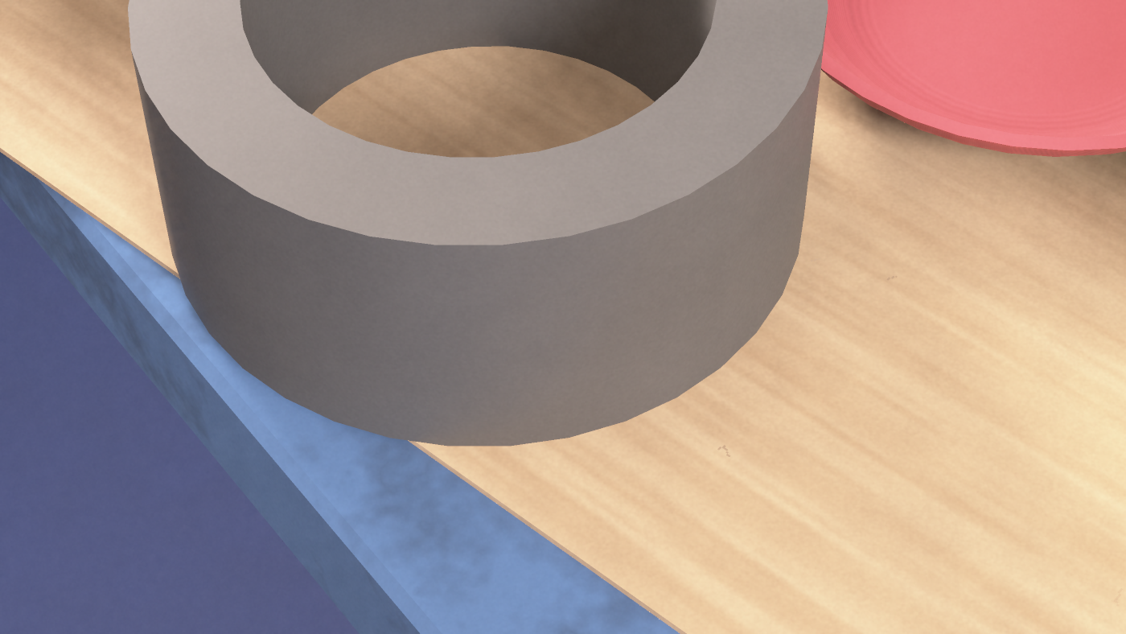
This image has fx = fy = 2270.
<question>Please estimate how far point (x=185, y=151) lies from point (x=697, y=170). I need it in mm. Roughly is fine.</question>
<answer>It's about 77 mm.</answer>
<question>What's the range from the camera to point (x=308, y=421) in mm? Roughly is fine.</question>
<answer>About 369 mm from the camera.</answer>
<question>I'd like the distance from the camera to point (x=898, y=24). I need it in mm. Roughly is fine.</question>
<answer>Point (x=898, y=24) sits about 422 mm away.</answer>
<question>What's the camera depth reading for point (x=697, y=170) in mm? Roughly is fine.</question>
<answer>337 mm.</answer>
<question>Point (x=185, y=151) is how far from the camera in mm? Roughly is fine.</question>
<answer>Its depth is about 342 mm.</answer>
<question>Work out how far point (x=778, y=471) is from the camera's viewpoint. I need it in mm. Roughly is fine.</question>
<answer>Roughly 360 mm.</answer>
<question>depth of point (x=639, y=129)
I need it in mm. Roughly is fine.</question>
<answer>It's 342 mm away.</answer>
<question>Estimate how far from the lens point (x=373, y=516) is. I need it in mm. Roughly is fine.</question>
<answer>Somewhere near 356 mm.</answer>
